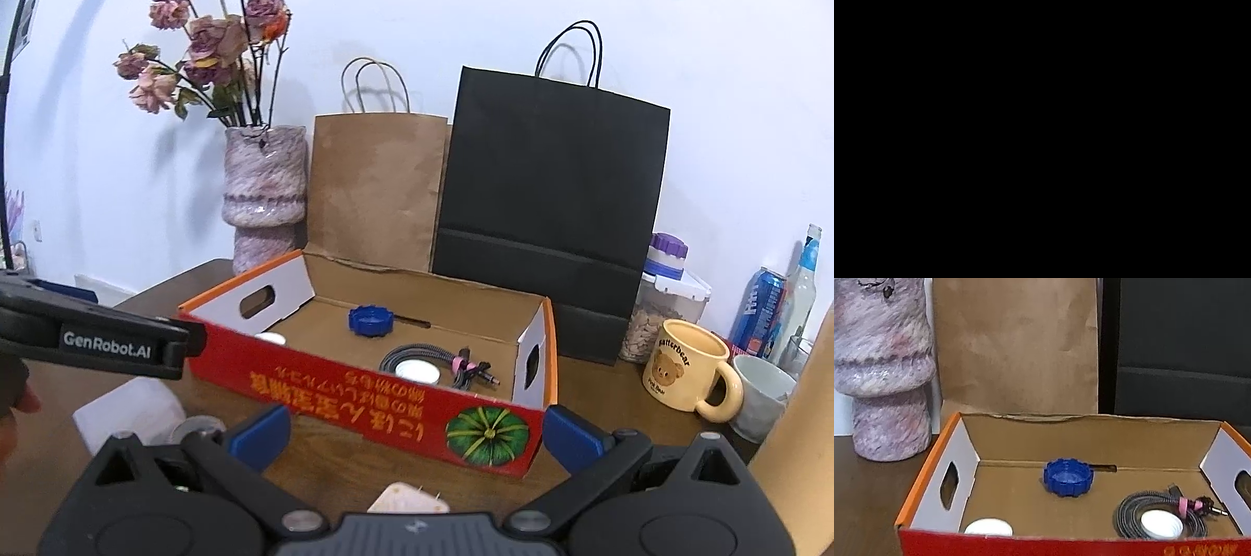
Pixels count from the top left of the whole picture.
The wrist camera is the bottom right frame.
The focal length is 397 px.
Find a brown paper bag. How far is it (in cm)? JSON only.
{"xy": [1017, 329], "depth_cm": 45.6}
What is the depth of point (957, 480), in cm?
39.6
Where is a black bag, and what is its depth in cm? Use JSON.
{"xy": [1202, 319], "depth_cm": 38.0}
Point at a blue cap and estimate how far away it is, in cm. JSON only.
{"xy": [1068, 478], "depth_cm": 41.5}
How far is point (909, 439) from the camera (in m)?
0.501
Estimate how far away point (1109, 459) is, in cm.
46.2
